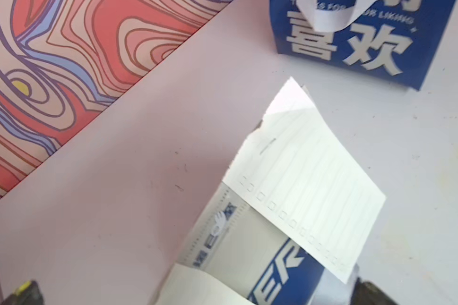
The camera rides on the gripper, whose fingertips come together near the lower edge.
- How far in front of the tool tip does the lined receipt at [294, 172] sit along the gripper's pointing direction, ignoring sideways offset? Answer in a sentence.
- The axial distance from the jaws to the lined receipt at [294, 172] is 4.1 in.
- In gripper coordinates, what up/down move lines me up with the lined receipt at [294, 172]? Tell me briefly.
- The gripper should go 1.2 in down.
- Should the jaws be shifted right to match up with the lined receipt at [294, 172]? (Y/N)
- Y
